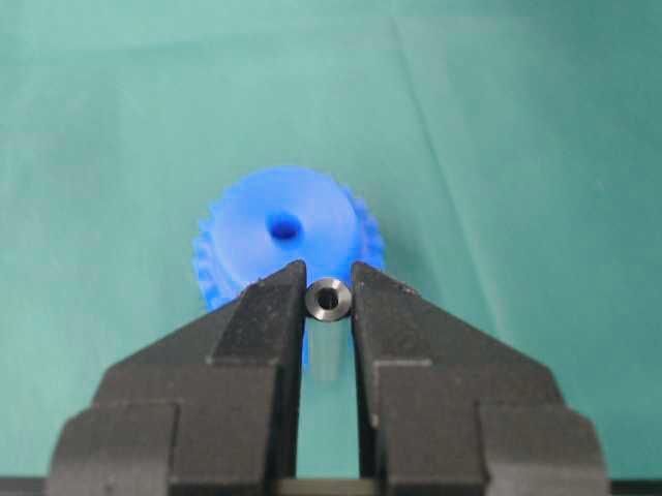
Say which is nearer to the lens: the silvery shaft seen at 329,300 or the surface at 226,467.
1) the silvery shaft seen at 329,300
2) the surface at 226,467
2

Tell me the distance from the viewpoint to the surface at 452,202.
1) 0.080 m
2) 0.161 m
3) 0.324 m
3

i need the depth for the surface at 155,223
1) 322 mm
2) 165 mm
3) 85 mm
1

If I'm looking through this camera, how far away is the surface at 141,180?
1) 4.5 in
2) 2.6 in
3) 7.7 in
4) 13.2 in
4

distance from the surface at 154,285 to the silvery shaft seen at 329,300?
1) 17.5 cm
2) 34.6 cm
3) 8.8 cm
1

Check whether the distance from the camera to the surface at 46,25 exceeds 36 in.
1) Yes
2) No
2

